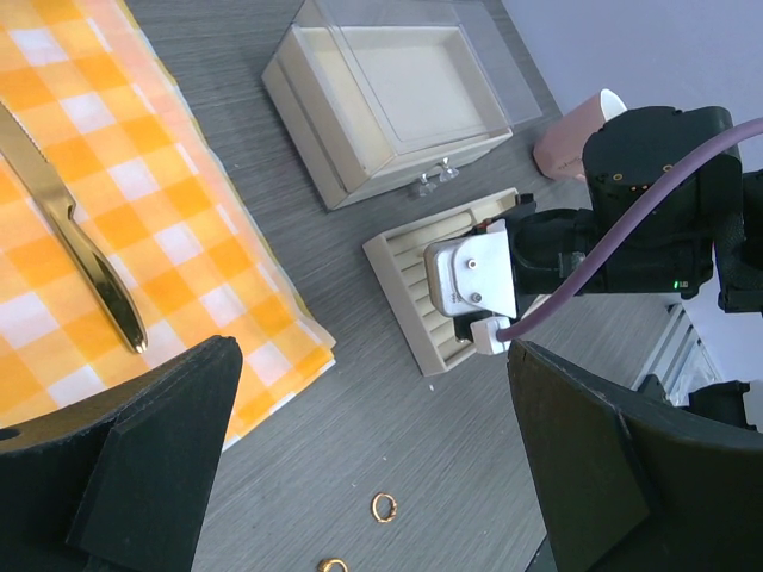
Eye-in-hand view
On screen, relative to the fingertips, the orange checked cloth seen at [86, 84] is higher.
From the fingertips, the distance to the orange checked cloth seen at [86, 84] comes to 0.304 m.
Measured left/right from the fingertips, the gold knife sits 0.203 m to the left.
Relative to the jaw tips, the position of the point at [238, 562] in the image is lower.
